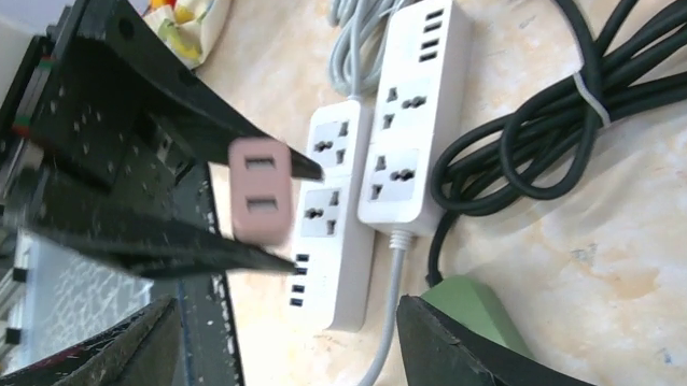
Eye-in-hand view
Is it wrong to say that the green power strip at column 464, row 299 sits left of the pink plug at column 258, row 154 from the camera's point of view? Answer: Yes.
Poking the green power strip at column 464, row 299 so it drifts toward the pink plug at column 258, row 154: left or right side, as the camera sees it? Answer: Right.
